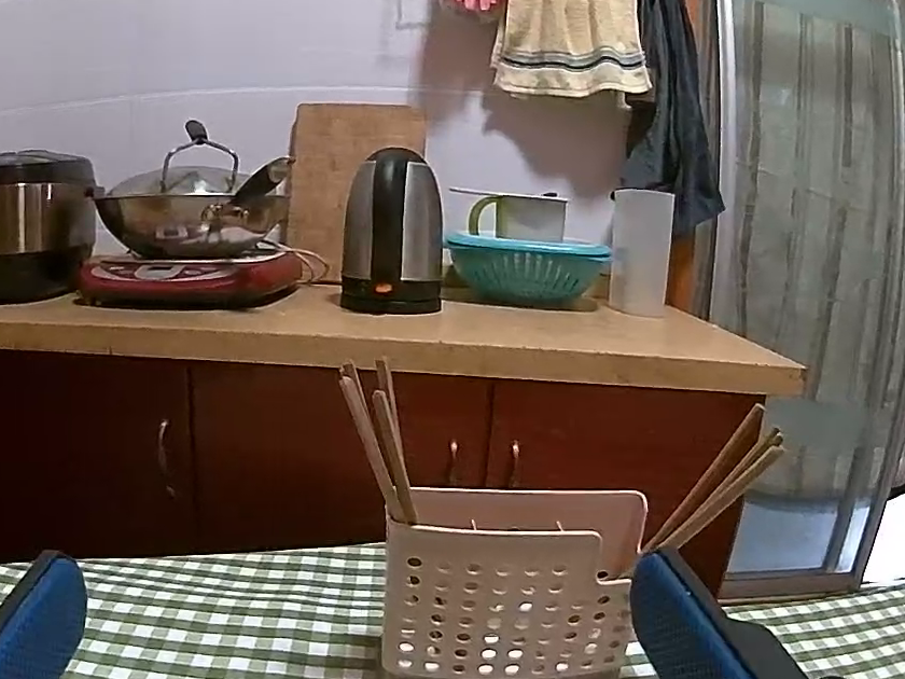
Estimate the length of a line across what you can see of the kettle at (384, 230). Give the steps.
Actual size ≈ 14.1 cm
Edges: (345, 229), (443, 232)
Size in the image = √((443 - 345)² + (232 - 229)²) = 98 px
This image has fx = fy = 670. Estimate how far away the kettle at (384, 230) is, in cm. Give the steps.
Distance = focal length · actual size / size in the image = 670 · 14.1 / 98 = 96.4 cm
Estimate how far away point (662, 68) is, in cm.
108.1
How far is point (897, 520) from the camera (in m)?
1.613
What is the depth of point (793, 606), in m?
0.522
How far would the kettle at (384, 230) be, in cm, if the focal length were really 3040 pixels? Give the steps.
Distance = focal length · actual size / size in the image = 3040 · 14.1 / 98 = 437.4 cm
